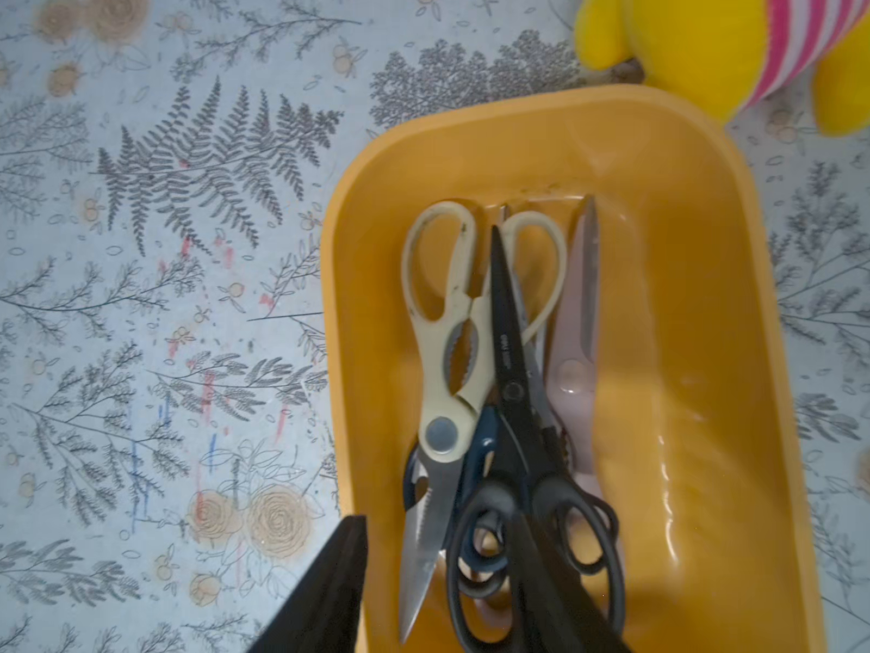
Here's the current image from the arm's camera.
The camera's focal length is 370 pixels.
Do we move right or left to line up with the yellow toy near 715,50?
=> right
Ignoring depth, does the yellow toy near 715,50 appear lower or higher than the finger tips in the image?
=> higher
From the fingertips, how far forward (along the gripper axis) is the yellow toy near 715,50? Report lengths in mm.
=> 105
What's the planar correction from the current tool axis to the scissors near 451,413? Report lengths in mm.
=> 5 right, 22 down
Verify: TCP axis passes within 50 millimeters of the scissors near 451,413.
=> yes
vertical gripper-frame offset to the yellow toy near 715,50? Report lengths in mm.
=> 113 up
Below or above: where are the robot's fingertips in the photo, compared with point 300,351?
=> below
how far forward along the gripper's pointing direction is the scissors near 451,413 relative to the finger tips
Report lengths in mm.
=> 73
